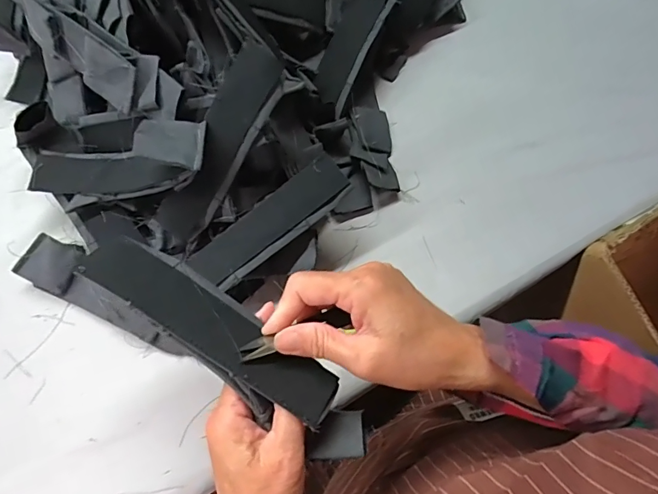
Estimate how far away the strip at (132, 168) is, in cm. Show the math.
Endpoints: (29, 181), (204, 140)
Real size ~ 16.2 cm
Size in pixels = sqrt((204 - 29)**2 + (181 - 140)**2) = 180 px
Focal length ~ 430 px
Distance from the camera = focal length * real size / size in pixels = 430 * 16.2 / 180 = 38.7 cm
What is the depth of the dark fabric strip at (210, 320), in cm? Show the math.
Endpoints: (101, 246), (328, 412)
Real size ~ 18.1 cm
Size in pixels = sqrt((328 - 101)**2 + (412 - 246)**2) = 281 px
Distance from the camera = focal length * real size / size in pixels = 430 * 18.1 / 281 = 27.7 cm
